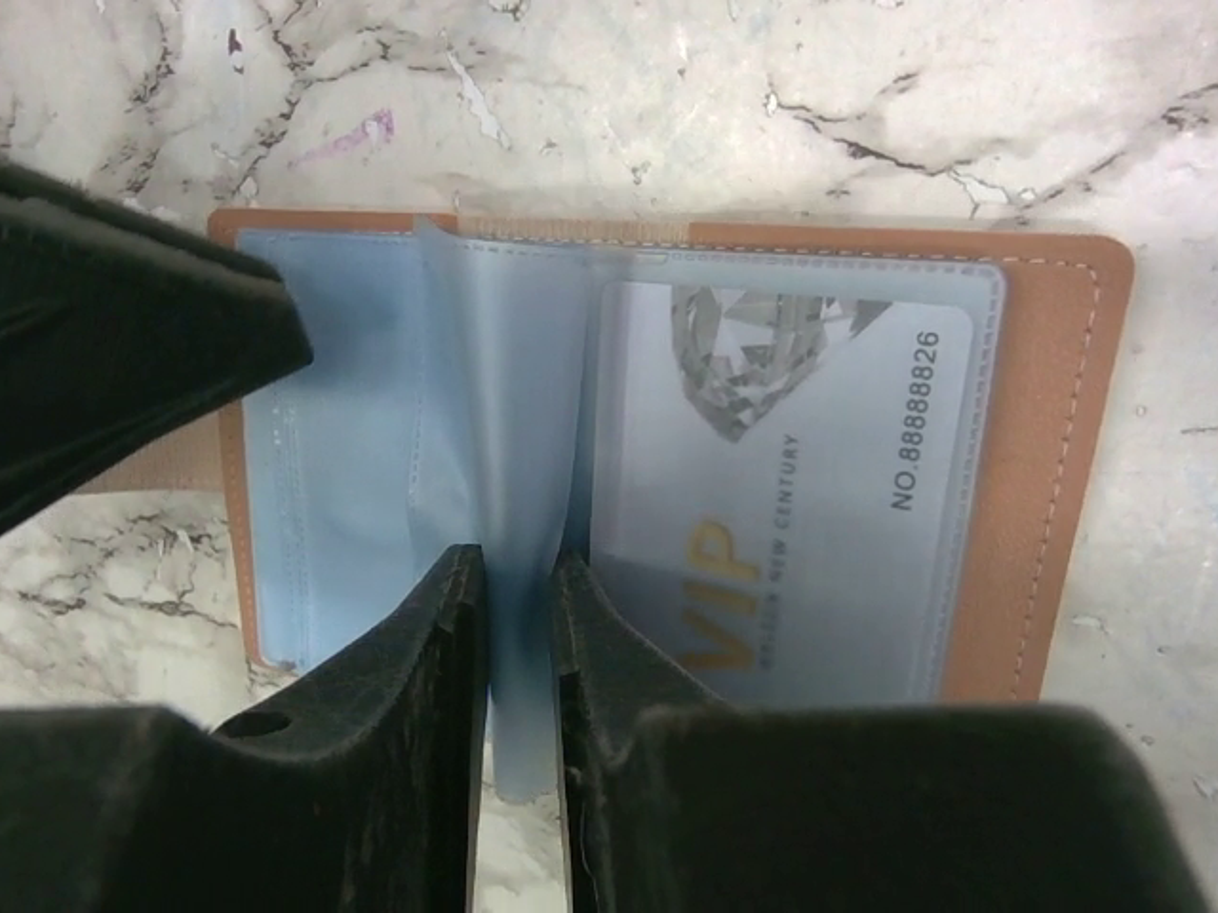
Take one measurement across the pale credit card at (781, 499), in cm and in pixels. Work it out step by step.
Real size ≈ 5.6 cm
Opposite edges: (594, 485), (966, 513)
Size in the image = √((966 - 594)² + (513 - 485)²) = 373 px
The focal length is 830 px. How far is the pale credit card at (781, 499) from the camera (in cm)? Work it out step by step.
Depth = focal length · real size / size in the image = 830 · 5.6 / 373 = 12.5 cm
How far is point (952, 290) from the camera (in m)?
0.115
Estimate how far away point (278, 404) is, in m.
0.169
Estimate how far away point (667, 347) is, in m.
0.130
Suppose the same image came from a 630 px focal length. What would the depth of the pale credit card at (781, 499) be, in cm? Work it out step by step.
Depth = focal length · real size / size in the image = 630 · 5.6 / 373 = 9.5 cm
